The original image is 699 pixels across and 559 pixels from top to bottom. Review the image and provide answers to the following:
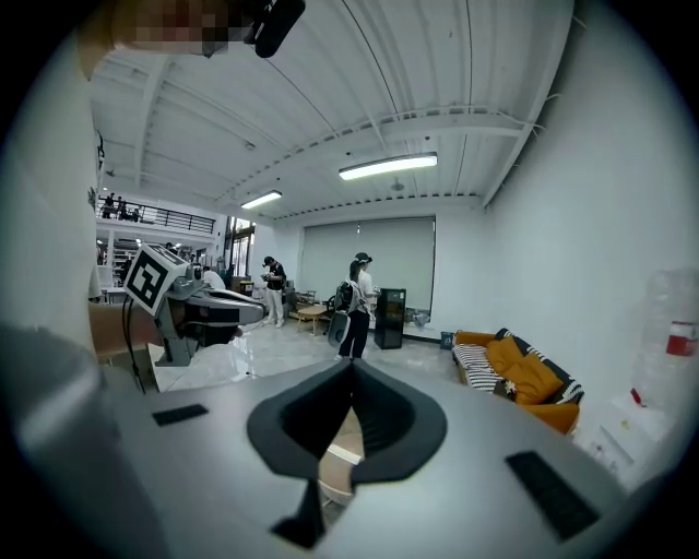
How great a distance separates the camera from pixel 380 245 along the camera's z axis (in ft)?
12.462

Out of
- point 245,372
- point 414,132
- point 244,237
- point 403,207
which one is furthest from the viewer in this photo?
point 244,237

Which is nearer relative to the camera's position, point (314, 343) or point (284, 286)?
point (314, 343)

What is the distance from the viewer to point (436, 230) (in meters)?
3.135

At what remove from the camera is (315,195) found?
3.378 m

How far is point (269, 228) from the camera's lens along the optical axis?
5196mm

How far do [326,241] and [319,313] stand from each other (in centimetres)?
204.0

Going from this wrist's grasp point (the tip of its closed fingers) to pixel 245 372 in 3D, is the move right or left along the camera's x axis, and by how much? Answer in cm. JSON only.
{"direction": "left", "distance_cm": 133.0}

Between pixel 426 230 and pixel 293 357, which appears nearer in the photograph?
pixel 293 357

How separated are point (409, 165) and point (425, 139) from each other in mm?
452

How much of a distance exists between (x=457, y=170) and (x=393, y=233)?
1.869 m

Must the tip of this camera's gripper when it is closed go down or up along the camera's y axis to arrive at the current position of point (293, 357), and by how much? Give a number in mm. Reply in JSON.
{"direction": "down", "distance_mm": 1145}

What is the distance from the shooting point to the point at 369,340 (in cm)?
323.7

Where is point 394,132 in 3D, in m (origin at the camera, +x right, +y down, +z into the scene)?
(0.450, -1.561, 1.385)

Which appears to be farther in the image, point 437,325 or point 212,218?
point 212,218

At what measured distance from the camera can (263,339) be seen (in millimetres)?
2797

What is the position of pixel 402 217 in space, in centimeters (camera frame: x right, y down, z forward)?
(113.8, -139.7, 354.5)

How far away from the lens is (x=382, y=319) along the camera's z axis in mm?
2838

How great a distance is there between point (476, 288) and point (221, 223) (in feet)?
29.759

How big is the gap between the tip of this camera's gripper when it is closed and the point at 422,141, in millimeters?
2471

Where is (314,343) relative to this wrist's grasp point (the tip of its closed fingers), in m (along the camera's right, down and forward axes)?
(-0.711, 1.148, 2.804)

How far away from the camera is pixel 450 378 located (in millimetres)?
1828

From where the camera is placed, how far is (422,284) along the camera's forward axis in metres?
3.405

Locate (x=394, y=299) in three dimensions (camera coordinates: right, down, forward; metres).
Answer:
(0.732, 0.360, 2.789)

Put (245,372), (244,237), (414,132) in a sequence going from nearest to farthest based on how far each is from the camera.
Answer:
(414,132), (245,372), (244,237)

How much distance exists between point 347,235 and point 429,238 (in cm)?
198.9

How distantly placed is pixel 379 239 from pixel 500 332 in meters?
2.997
